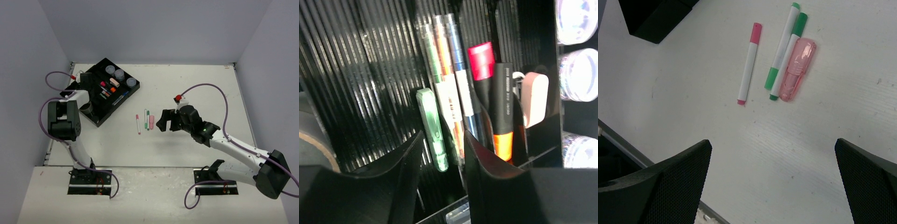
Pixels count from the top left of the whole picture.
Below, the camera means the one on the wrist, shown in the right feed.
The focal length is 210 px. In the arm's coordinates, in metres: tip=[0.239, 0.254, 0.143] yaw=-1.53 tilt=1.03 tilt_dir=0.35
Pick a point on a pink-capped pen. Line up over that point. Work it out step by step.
Pink-capped pen: pixel (748, 64)
Going straight down, the gripper lands at: (821, 135)
Error right in the image ≈ -0.104 m
Error up in the image ≈ 0.102 m
Image right, in the arm's axes = (cos(yaw), sin(yaw)) = (cos(-1.53), sin(-1.53)) = (0.041, -0.999)
Image up, in the arm's axes = (-sin(yaw), cos(yaw)) = (0.999, 0.041)
Move = error right × image right + error up × image up = -0.104 × (0.041, -0.999) + 0.102 × (0.999, 0.041) = (0.098, 0.108) m
Goal = tip + move = (0.239, 0.254) + (0.098, 0.108) = (0.337, 0.362) m
Distance to move = √(0.098² + 0.108²) = 0.146 m
Lined up before the move (within 0.02 m)? 0.146 ≥ 0.02, so no
